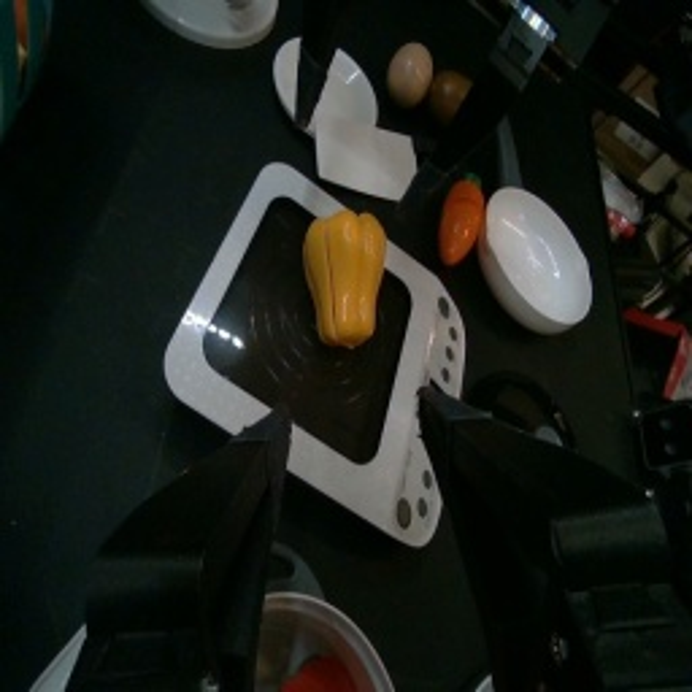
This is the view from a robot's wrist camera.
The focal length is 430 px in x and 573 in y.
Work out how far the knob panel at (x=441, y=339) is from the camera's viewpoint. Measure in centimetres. That's 29.2 centimetres.
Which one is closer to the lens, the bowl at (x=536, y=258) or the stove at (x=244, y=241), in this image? the stove
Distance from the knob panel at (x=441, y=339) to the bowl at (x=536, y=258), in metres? The distance is about 0.156 metres.
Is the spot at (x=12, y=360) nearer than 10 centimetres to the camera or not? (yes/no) no
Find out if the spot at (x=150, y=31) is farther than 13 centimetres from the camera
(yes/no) yes
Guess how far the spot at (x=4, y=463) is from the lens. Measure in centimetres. Looks like 21.1 centimetres.
